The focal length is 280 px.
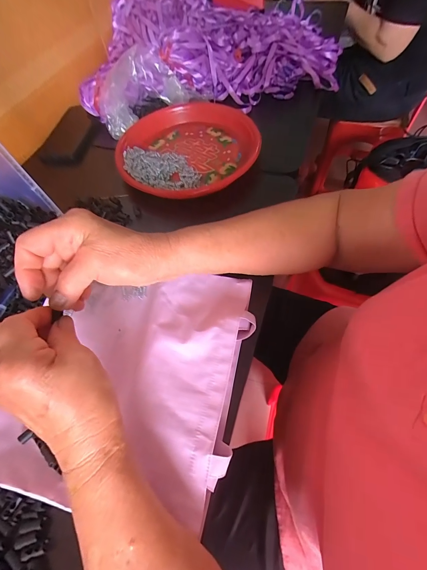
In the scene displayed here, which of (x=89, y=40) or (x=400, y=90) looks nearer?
(x=89, y=40)

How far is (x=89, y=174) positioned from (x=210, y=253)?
1.639ft

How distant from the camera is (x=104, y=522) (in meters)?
0.181

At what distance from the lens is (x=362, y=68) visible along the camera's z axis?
2.792 ft

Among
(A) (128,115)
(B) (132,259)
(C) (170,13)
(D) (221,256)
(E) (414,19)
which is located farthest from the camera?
(E) (414,19)

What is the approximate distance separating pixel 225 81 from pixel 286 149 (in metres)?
0.941

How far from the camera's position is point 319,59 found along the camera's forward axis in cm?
58.8

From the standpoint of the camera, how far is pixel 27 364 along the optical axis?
0.600 ft

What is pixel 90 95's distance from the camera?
51.8 cm

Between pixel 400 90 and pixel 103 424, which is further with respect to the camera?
pixel 400 90

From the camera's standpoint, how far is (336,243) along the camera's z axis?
318 mm

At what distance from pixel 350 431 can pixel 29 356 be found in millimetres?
258

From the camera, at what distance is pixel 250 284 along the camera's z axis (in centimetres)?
34.1

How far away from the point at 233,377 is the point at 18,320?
0.198 meters

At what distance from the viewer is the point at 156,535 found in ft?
0.607

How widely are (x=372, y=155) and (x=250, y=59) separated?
501mm

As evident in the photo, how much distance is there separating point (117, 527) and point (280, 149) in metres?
1.529

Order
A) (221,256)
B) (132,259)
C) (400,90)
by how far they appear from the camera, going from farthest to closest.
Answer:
(400,90), (221,256), (132,259)

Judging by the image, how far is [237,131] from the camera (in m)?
0.492

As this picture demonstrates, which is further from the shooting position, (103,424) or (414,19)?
(414,19)

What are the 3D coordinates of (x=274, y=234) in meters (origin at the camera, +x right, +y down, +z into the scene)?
(0.064, -0.052, 0.293)

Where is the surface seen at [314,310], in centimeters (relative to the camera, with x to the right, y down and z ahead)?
(19.9, 5.0, 55.3)

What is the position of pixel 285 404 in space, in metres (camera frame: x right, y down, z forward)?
(0.109, 0.180, 0.424)
